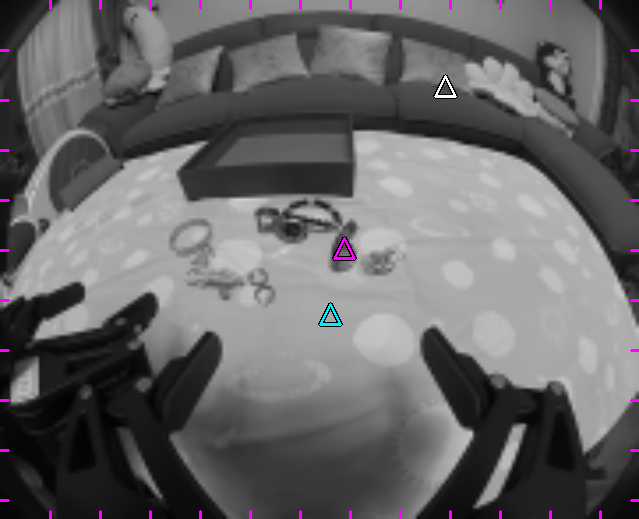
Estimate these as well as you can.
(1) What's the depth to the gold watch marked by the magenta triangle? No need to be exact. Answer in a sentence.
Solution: Judging by eye, the gold watch marked by the magenta triangle is 234 millimetres from the camera.
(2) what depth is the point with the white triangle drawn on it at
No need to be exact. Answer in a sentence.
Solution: Measured from the camera, the point with the white triangle drawn on it is 933 millimetres away.
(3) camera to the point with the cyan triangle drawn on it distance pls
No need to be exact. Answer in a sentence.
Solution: Seen from the camera, the point with the cyan triangle drawn on it lies at a depth of 194 millimetres.
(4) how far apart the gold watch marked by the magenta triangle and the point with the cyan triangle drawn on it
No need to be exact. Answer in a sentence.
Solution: The Euclidean distance from the gold watch marked by the magenta triangle to the point with the cyan triangle drawn on it measures 70 millimetres.
